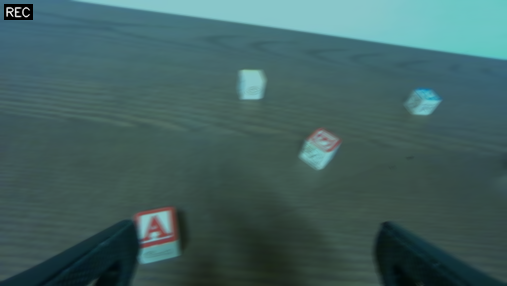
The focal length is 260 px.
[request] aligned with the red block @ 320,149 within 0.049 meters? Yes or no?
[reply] No
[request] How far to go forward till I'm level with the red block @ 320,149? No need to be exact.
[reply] 0.18 meters
